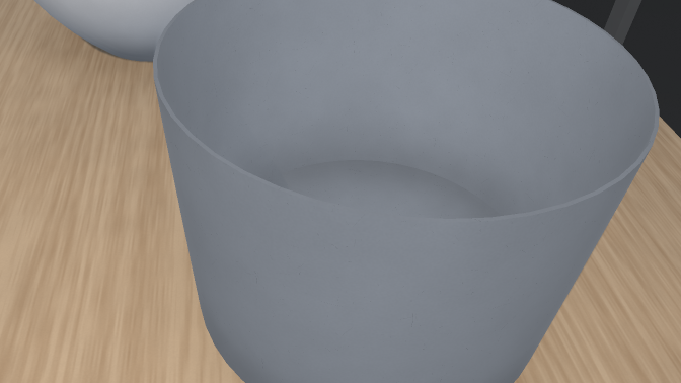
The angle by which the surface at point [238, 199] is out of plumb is 1 deg.
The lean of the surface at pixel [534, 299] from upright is 1 deg.
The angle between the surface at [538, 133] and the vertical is 1 deg.
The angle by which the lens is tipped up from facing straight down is 49 deg.
